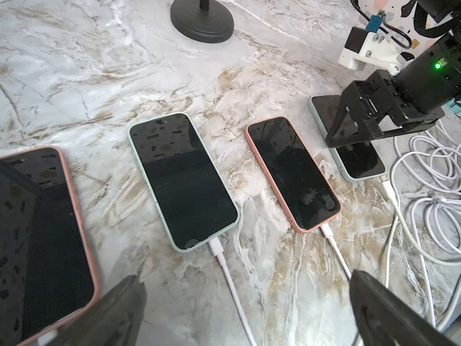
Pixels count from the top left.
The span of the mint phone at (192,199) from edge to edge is 2.8 inches.
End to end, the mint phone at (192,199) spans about 5.6 inches.
